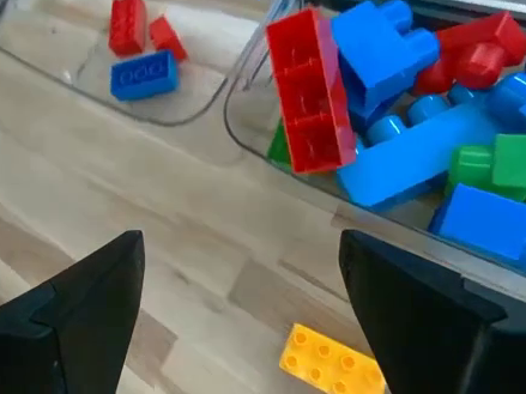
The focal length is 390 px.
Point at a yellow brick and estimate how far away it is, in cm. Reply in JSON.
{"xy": [337, 369], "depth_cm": 25.4}
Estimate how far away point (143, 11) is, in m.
0.419
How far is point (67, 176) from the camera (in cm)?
40.0
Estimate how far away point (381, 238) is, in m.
0.288
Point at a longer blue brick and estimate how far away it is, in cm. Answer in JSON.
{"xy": [406, 159], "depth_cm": 26.3}
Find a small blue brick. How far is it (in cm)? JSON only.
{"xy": [145, 76], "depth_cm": 37.6}
